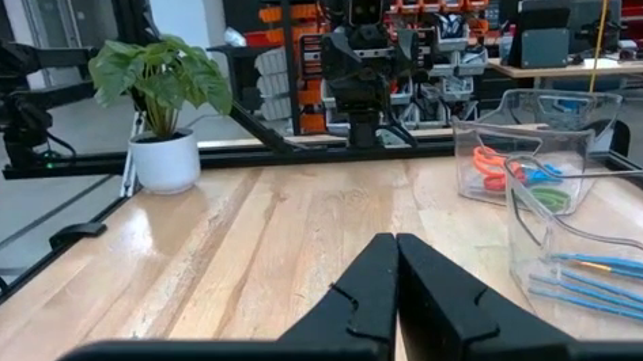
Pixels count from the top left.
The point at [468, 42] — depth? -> 2.26 m
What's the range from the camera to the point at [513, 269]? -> 0.41 m
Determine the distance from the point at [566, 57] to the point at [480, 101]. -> 0.47 m
